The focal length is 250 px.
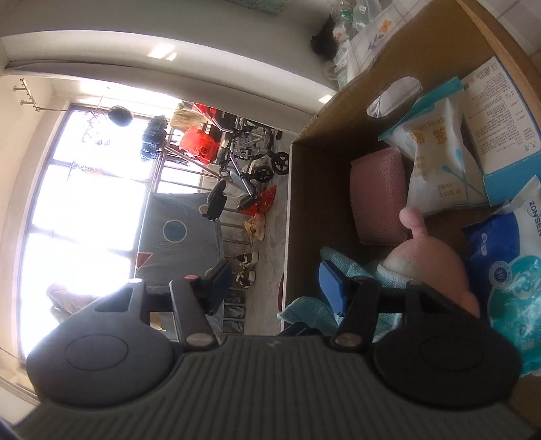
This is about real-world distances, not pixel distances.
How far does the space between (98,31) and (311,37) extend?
4.741ft

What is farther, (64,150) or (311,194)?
(64,150)

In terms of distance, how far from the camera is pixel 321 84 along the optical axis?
141.2 centimetres

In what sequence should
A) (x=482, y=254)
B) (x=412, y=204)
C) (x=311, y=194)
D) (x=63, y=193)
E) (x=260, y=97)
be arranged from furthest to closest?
(x=63, y=193) > (x=260, y=97) > (x=311, y=194) > (x=412, y=204) > (x=482, y=254)

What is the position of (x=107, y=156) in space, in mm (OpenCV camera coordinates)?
(-1782, -564, 2247)

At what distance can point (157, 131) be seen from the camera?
2.144 m

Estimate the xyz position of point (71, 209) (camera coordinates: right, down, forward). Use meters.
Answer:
(-2.098, 0.003, 2.005)

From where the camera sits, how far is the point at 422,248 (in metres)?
0.170

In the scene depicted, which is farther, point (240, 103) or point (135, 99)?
point (135, 99)

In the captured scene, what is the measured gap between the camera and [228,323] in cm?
227.2

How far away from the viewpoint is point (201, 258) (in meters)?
2.325

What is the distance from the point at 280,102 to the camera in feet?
5.379

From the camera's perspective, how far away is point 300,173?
12.82 inches

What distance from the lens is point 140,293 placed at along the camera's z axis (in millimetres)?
73

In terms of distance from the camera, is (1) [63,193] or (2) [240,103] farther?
(1) [63,193]

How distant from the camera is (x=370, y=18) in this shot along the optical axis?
3.260 feet

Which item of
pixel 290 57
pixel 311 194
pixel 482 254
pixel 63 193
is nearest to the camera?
pixel 482 254

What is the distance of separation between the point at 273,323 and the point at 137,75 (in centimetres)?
196.6

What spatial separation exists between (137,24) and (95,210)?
1.848 meters

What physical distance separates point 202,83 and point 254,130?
69.6 cm

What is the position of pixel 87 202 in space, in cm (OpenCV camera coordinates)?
(-192.1, -6.4, 210.2)

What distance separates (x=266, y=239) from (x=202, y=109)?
3.963 feet

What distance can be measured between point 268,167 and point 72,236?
6.942 ft
